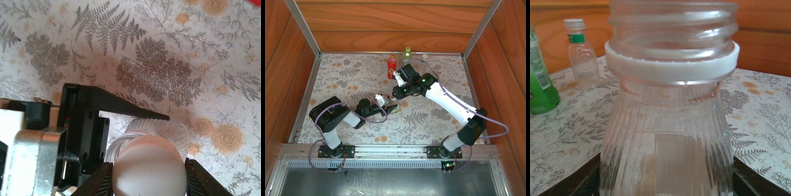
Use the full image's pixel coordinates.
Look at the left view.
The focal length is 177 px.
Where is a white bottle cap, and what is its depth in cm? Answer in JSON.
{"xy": [148, 183], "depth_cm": 8.4}
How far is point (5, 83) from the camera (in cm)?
39.0
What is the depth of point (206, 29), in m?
0.290
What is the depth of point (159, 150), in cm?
8.8
